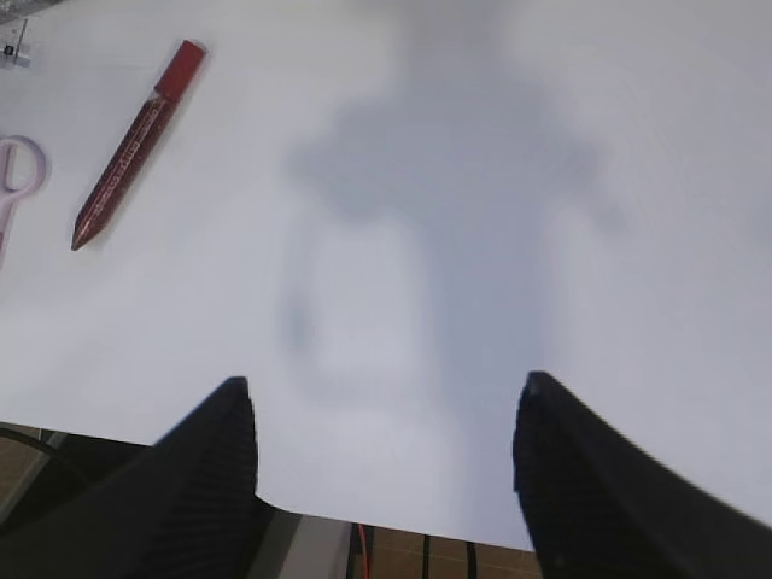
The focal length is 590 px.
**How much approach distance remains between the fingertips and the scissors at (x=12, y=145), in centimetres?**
Roughly 23.7 cm.

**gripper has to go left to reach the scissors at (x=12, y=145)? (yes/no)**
Yes.

